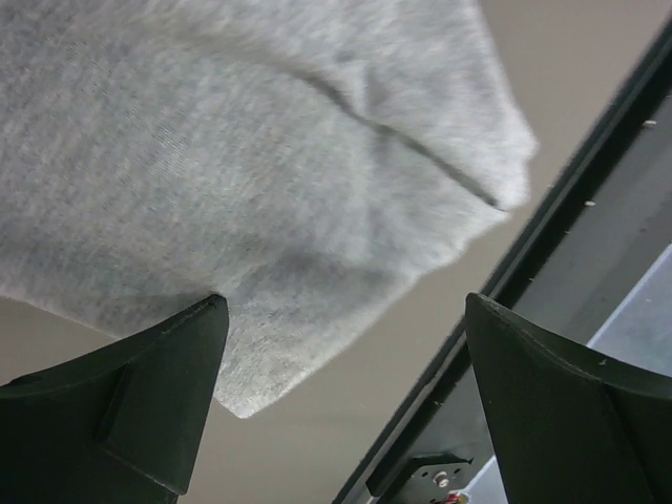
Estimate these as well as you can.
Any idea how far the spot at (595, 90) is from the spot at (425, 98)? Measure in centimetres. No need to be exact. 14
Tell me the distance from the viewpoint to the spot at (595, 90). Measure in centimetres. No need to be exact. 21
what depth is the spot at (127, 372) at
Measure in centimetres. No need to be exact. 8
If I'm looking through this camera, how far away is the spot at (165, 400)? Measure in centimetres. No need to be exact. 10
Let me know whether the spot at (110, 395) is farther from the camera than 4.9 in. No.
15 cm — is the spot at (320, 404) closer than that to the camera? No.
